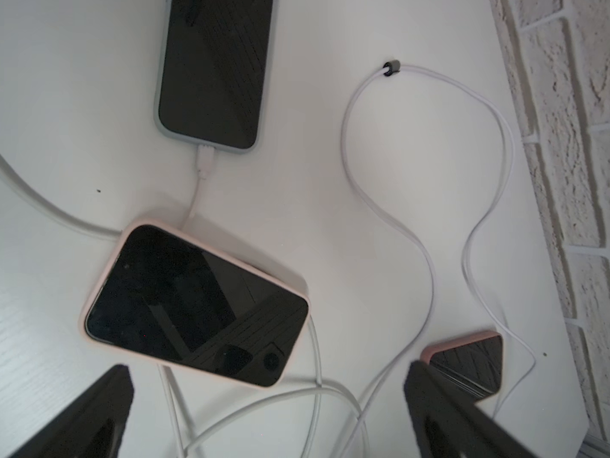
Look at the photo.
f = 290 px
**Which way should the end effector shift to line up with the pink-cased phone seen at (x=137, y=223), left or right? Reply in plain English.**
With respect to the fingers, the pink-cased phone seen at (x=137, y=223) is located on the left.

**How far must I push the gripper forward so the fingertips line up with the pink-cased phone seen at (x=137, y=223)? Reply in plain English.**
The pink-cased phone seen at (x=137, y=223) lies ahead of the gripper tips, along the gripper axis, by 9.2 centimetres.

